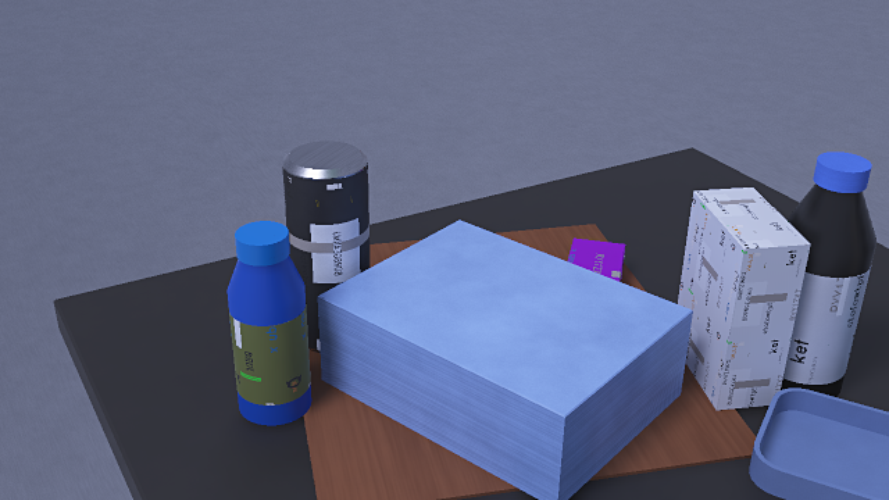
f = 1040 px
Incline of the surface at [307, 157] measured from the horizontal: 0 deg
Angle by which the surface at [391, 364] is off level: 90 deg
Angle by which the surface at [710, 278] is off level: 90 deg
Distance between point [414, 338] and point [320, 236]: 3.9 inches
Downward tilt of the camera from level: 29 deg
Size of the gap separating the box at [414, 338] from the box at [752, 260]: 0.6 inches
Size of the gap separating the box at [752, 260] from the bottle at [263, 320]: 9.7 inches
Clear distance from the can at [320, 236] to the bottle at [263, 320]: 1.3 inches
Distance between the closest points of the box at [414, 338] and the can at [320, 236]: 0.2 inches
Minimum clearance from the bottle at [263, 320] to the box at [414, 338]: 0.5 inches
